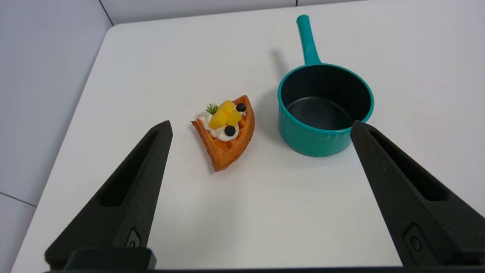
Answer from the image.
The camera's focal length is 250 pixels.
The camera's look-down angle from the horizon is 56°.
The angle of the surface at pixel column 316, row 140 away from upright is 5°.
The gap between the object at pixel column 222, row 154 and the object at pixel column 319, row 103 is 3.1 cm.
